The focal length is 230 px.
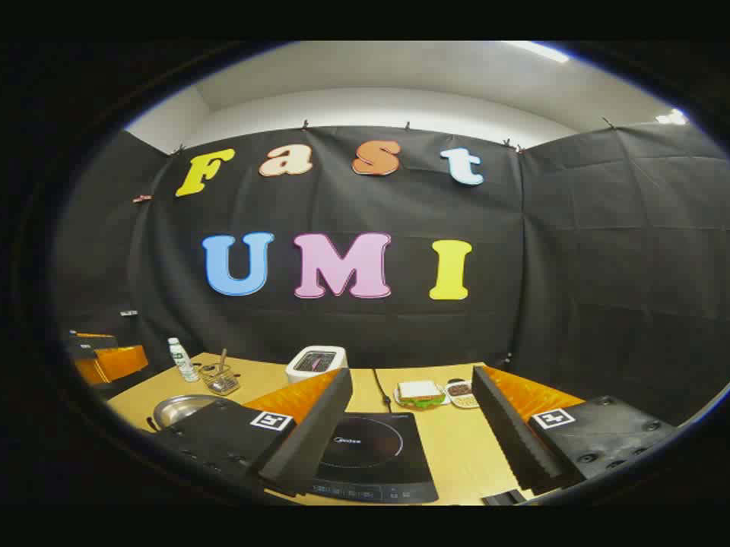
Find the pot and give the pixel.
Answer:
(185,409)

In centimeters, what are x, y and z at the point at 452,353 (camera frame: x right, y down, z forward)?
(36.8, 39.2, 88.6)

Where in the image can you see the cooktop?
(371,456)

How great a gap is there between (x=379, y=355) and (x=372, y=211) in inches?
26.29

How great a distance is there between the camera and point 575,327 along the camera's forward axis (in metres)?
0.590

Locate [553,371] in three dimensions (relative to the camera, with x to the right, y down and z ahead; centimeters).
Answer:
(79.5, 48.1, 64.6)

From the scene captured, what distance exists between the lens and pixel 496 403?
8.1 centimetres

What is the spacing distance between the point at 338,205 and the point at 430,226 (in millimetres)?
391

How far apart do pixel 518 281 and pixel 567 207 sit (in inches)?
18.91

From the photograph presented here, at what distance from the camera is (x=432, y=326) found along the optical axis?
0.889 m

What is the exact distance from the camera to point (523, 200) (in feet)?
2.880

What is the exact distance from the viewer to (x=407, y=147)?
919 millimetres

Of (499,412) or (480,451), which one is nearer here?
(499,412)

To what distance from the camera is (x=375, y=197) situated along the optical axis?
0.914 metres

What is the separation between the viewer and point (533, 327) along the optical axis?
2.634 ft

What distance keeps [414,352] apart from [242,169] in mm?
1255

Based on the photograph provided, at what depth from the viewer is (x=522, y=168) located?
85.0 cm

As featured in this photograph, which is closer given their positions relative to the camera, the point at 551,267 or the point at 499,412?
the point at 499,412

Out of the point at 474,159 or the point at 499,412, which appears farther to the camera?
the point at 474,159
